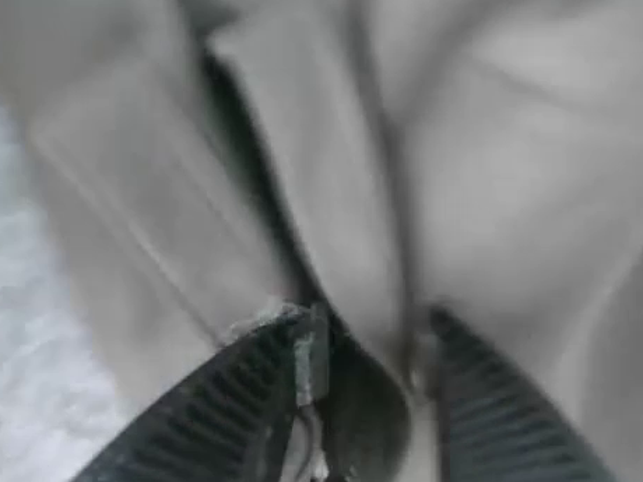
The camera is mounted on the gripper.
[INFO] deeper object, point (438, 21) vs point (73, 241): Point (73, 241).
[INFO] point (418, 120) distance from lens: 12.4 cm.
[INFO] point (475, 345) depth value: 11.5 cm.
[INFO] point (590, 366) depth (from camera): 14.4 cm.
